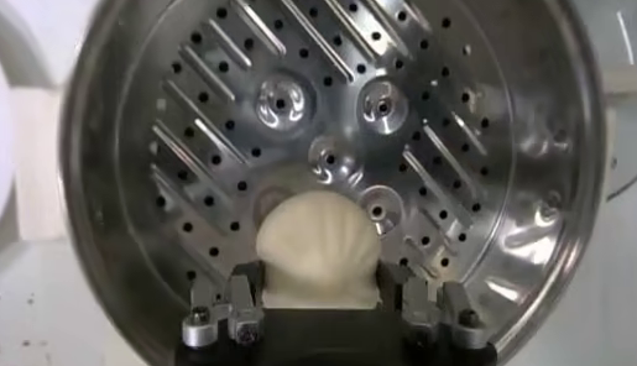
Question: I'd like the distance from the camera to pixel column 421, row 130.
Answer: 11.2 in.

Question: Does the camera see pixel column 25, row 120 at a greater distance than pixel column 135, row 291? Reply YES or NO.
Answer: NO

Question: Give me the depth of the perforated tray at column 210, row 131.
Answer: 10.0 in.

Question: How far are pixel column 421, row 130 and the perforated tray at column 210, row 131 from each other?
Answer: It's about 5.6 in.

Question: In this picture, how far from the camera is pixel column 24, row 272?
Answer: Pixel column 24, row 272 sits about 15.1 in away.

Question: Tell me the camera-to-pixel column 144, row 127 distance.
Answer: I'd estimate 9.4 in.

